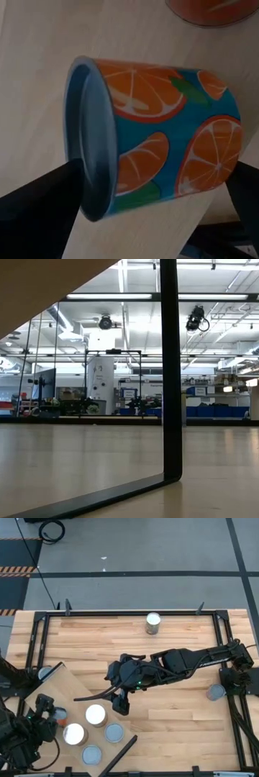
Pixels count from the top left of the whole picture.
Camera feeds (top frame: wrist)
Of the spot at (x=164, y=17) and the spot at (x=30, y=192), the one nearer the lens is the spot at (x=30, y=192).
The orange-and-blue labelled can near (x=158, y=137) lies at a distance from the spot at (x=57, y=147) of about 13.8cm.
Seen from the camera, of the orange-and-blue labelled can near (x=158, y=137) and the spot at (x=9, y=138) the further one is the spot at (x=9, y=138).
